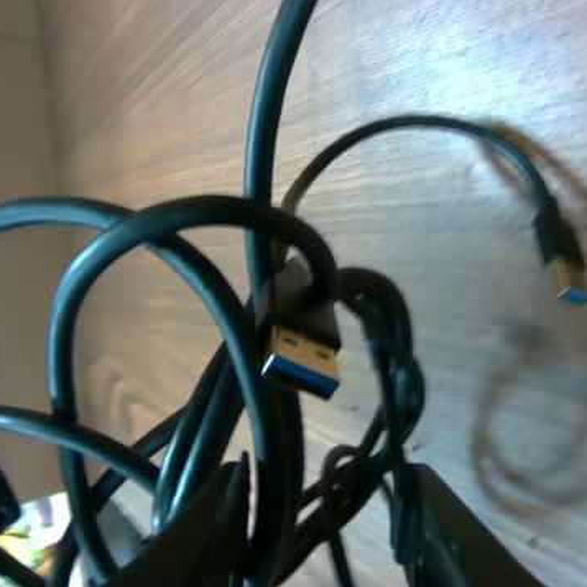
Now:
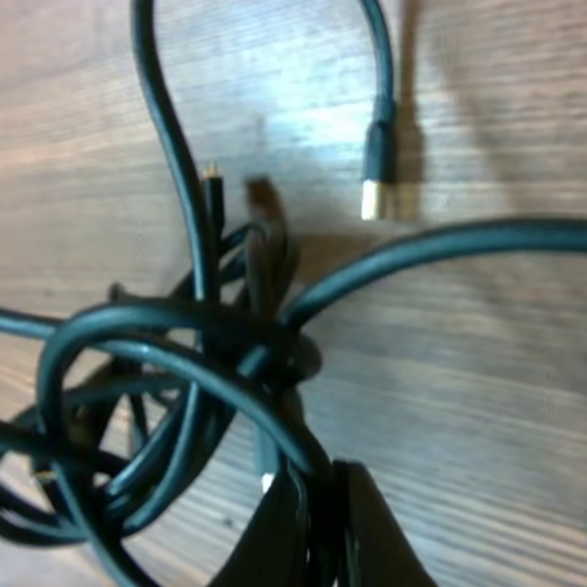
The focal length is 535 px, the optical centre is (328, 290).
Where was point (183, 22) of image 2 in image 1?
[394, 77]
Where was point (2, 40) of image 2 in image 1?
[231, 100]
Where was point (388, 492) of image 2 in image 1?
out of view
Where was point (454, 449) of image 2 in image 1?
out of view
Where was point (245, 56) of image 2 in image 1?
[456, 107]
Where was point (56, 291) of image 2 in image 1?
hidden
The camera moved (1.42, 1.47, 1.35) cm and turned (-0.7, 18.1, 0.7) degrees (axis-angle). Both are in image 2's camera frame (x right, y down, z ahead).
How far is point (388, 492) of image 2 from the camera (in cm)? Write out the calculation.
In image 1: out of view, so can't triangulate
Estimated depth ≈ 21.1 cm
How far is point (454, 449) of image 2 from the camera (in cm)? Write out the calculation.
In image 1: out of view, so can't triangulate
Estimated depth ≈ 19.2 cm
